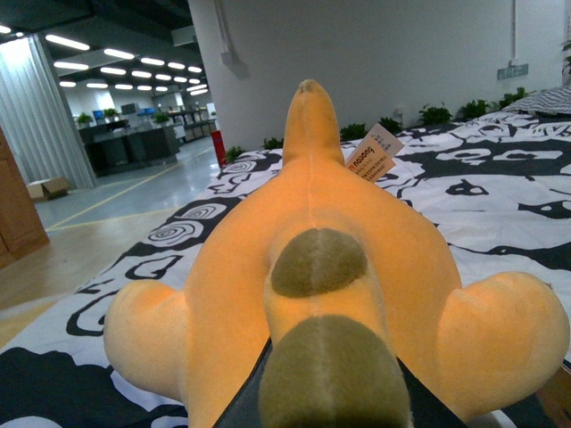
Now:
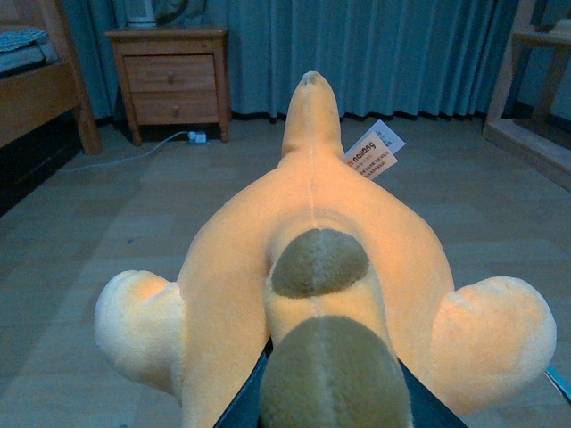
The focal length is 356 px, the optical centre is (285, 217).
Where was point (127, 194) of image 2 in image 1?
hidden
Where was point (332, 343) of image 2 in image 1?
on the gripper
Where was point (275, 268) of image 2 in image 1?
moved
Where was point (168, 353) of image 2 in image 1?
moved
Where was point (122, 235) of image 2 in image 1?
hidden
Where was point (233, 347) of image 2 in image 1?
moved
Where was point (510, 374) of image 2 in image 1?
moved
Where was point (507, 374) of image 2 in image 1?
moved
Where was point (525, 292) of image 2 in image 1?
moved
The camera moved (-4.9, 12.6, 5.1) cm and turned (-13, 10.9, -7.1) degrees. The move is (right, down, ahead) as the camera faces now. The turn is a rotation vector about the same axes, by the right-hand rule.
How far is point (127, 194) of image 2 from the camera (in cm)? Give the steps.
Same point in image 1: hidden, so can't triangulate
Depth ≈ 128.8 cm
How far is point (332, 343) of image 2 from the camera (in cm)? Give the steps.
Same point in image 1: it moves with the camera, so can't triangulate
Depth ≈ 6.4 cm
